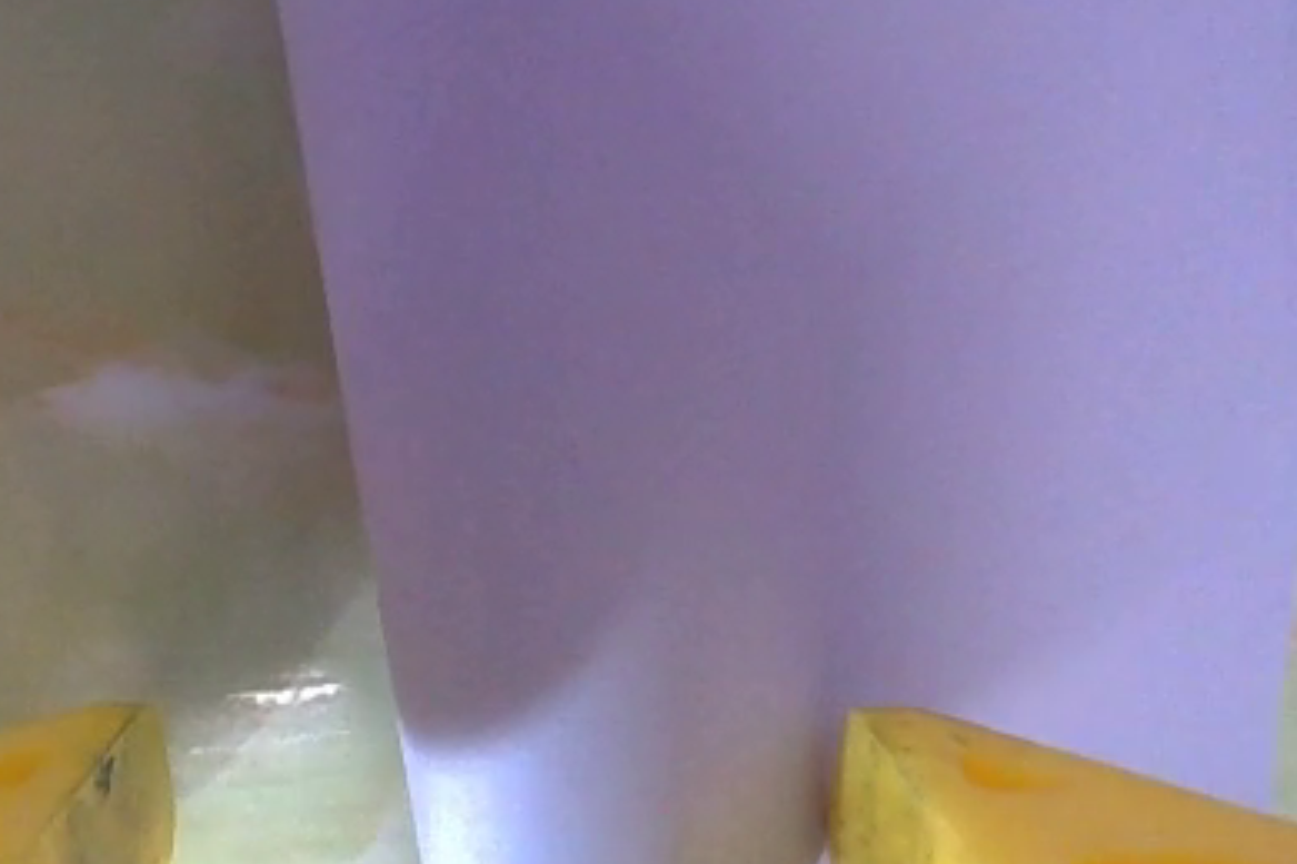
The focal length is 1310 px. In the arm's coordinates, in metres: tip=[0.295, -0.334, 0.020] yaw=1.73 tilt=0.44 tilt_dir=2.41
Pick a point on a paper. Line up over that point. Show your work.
Paper: at (821, 165)
Going straight down, the gripper lands at: (488, 674)
Offset right in the picture ~ 0.024 m
Offset up in the picture ~ 0.038 m
Picture right, in the arm's axes = (cos(yaw), sin(yaw)) = (cos(1.73), sin(1.73)) = (-0.159, 0.987)
Picture up, in the arm's axes = (-sin(yaw), cos(yaw)) = (-0.987, -0.159)
Move = offset right * picture right + offset up * picture up = 0.024 * (-0.159, 0.987) + 0.038 * (-0.987, -0.159) = (-0.041, 0.018) m
New position = tip + move = (0.295, -0.334) + (-0.041, 0.018) = (0.254, -0.316) m
Length of the move = sqrt((-0.041)**2 + 0.018**2) = 0.045 m
Lined up already (within 0.02 m)? 0.045 >= 0.02, so no
